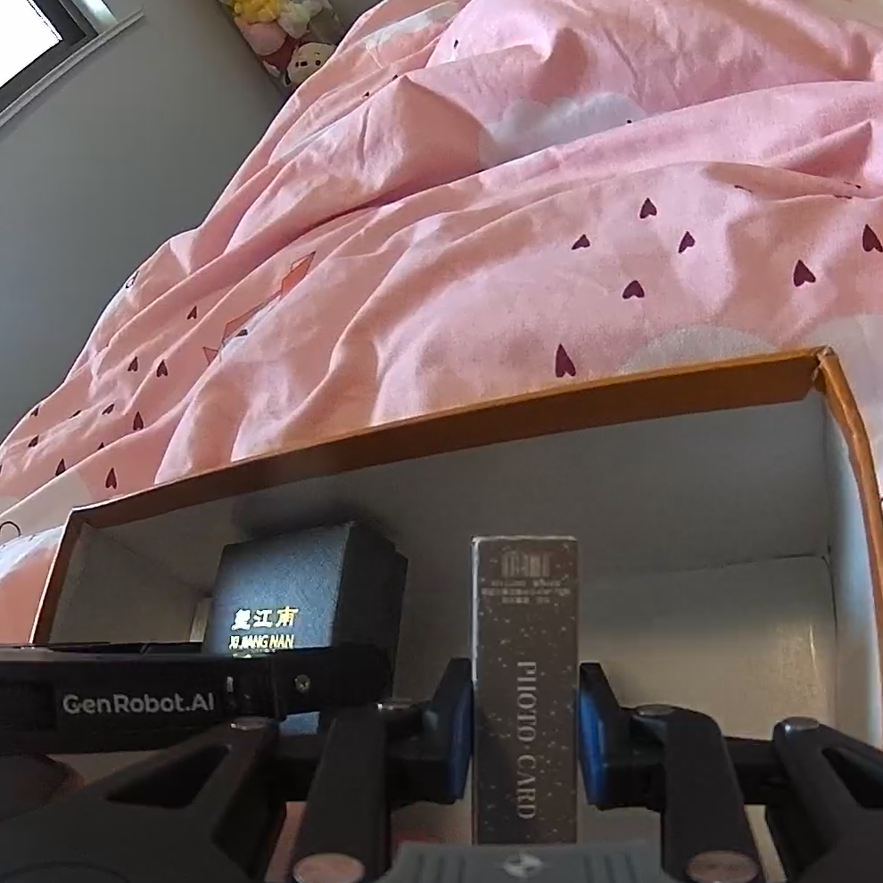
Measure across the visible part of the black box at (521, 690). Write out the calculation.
Real size ≈ 1.8 cm
Edges: (474, 690), (574, 690)
Size in pixels = 574 − 474 = 100 px
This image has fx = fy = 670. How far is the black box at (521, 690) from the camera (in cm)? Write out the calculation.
Depth = focal length × real size / size in pixels = 670 × 1.8 / 100 = 12.1 cm
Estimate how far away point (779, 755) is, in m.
0.081
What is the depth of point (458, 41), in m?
0.499
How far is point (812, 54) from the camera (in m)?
0.345
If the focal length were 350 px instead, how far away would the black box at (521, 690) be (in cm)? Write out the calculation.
Depth = focal length × real size / size in pixels = 350 × 1.8 / 100 = 6.3 cm
